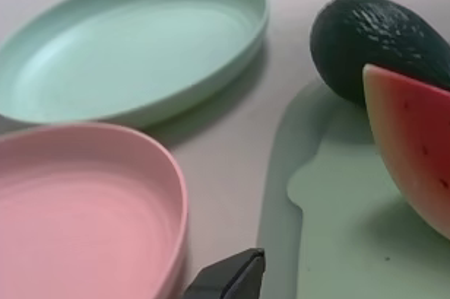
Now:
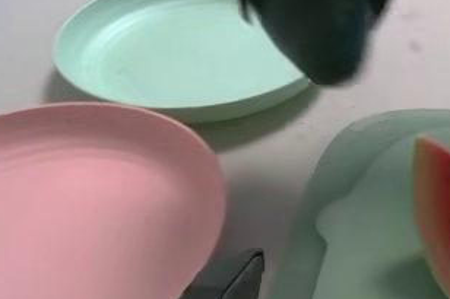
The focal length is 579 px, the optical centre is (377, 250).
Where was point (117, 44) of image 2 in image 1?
[49, 69]
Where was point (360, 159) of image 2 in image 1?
[318, 121]
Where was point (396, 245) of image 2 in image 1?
[373, 194]
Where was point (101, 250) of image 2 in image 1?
[73, 270]
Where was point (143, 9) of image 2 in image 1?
[68, 28]
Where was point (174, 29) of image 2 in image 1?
[103, 41]
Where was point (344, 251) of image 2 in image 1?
[321, 213]
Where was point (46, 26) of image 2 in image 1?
out of view
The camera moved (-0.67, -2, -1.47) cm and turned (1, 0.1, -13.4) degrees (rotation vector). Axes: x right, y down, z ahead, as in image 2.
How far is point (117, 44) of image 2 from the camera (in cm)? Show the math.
Match in image 1: (49, 69)
Lens distortion: small
Without the rotation = (49, 69) rotated by (-1, -0.1, 13.4) degrees = (99, 9)
Parallax in y = 9 - 44 = -35 px
Pixels from centre = 9 - 250 = -241 px
Depth = (focal length * move down - pixels from centre * move ahead) / parallax = (579 * (-2) - (-241) * (-1.47)) / (-35) = (-1158 - 354.27) / (-35) = -1512.27 / (-35) = 43.2 cm
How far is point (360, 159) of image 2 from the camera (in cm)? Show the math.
Match in image 1: (318, 121)
Lens distortion: small
Without the rotation = (318, 121) rotated by (-1, -0.1, 13.4) degrees = (347, 121)
Parallax in y = 121 - 159 = -38 px
Pixels from centre = 121 - 250 = -129 px
Depth = (focal length * move down - pixels from centre * move ahead) / parallax = (579 * (-2) - (-129) * (-1.47)) / (-38) = (-1158 - 189.63) / (-38) = -1347.63 / (-38) = 35.5 cm
